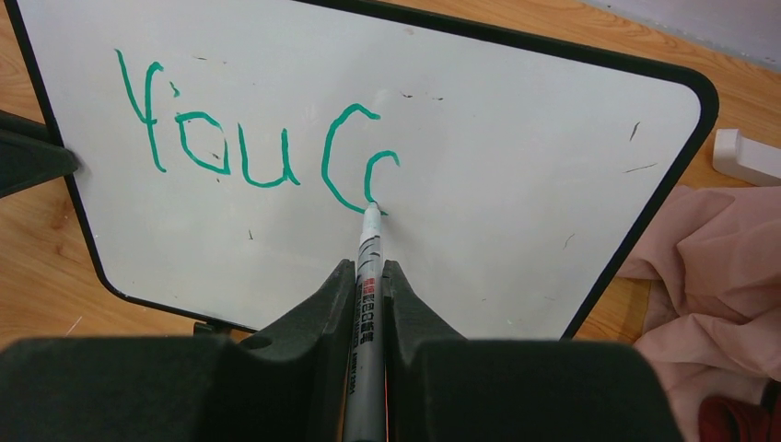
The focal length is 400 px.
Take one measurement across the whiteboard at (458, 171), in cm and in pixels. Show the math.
Real size: about 28.8 cm
Edges: (77, 157), (674, 179)
Apparent size = sqrt((674 - 77)^2 + (179 - 157)^2) = 597 px
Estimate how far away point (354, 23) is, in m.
0.149
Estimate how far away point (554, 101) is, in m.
0.153
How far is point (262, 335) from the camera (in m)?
0.080
